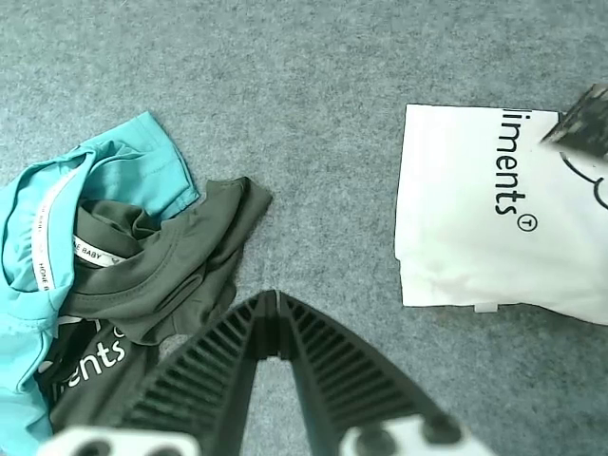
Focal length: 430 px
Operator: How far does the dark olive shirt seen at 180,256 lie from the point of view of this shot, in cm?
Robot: 29.8 cm
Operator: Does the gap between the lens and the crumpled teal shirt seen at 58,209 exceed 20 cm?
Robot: yes
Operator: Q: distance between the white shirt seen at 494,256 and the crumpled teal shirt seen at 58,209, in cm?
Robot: 29.2 cm
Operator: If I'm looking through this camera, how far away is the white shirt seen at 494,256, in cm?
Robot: 28.3 cm
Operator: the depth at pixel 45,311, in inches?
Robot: 10.5 in
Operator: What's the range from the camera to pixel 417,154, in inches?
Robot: 12.3 in
